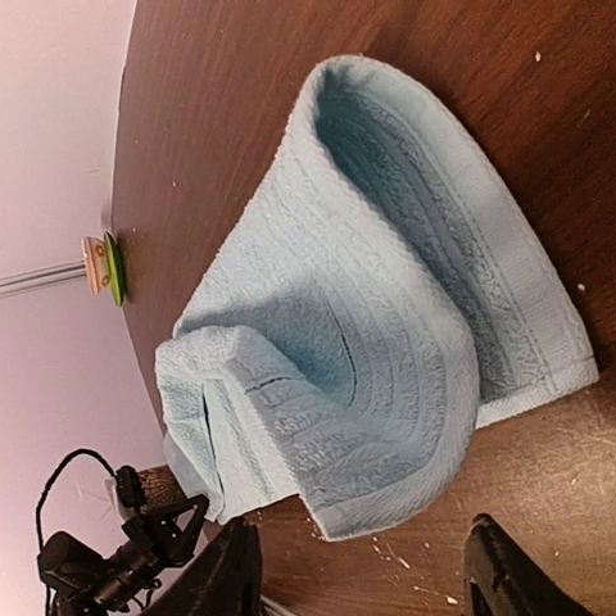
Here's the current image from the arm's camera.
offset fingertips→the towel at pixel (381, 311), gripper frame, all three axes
The TCP reaches the towel after a tool-frame translation of 0.3 in right, 1.0 in up and 3.0 in forward.
